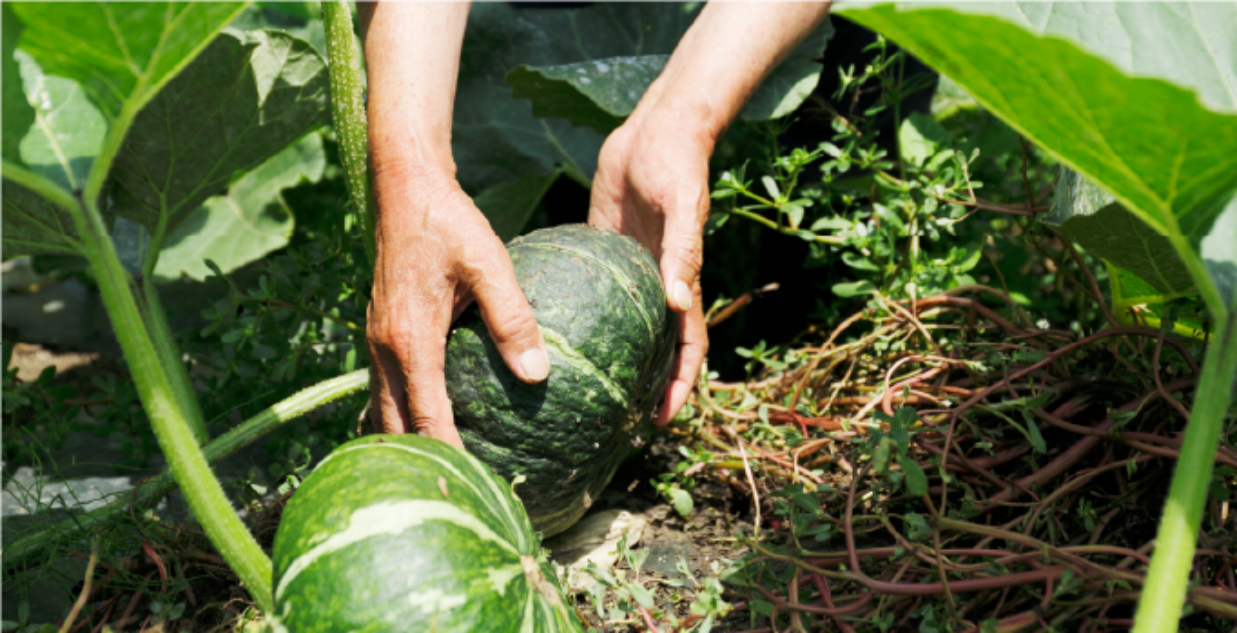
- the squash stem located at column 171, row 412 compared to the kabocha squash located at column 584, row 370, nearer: squash stem
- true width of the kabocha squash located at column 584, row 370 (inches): 7.1
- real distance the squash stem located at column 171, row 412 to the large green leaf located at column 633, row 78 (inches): 17.8
